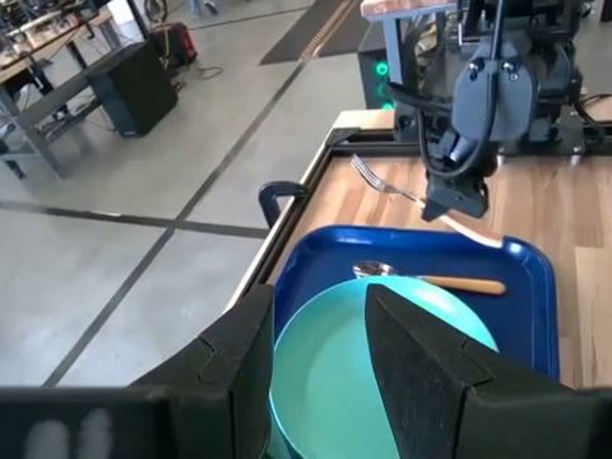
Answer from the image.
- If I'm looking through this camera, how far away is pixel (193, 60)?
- Depth: 465.8 centimetres.
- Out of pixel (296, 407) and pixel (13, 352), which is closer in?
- The nearer one is pixel (296, 407).
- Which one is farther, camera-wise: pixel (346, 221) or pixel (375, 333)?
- That would be pixel (346, 221).
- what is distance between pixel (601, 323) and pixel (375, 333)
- Straight line: 50.1 centimetres.
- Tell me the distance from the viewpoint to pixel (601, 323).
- Close to 47.7 centimetres.
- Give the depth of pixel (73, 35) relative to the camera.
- 320.5 centimetres from the camera.
